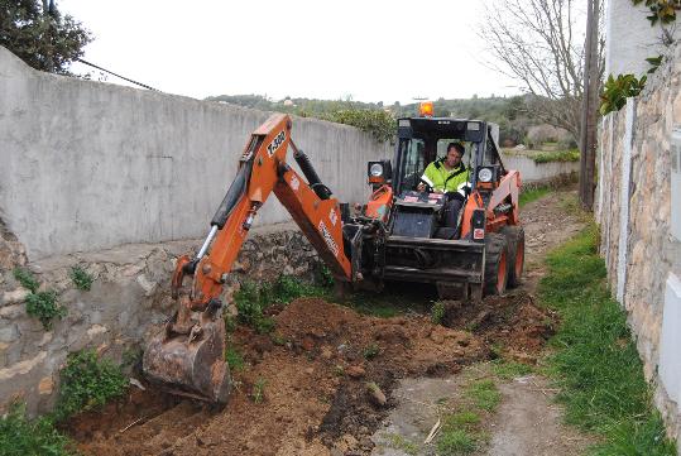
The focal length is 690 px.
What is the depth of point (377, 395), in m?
5.684
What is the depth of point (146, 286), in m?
5.613
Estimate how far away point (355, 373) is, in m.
6.078
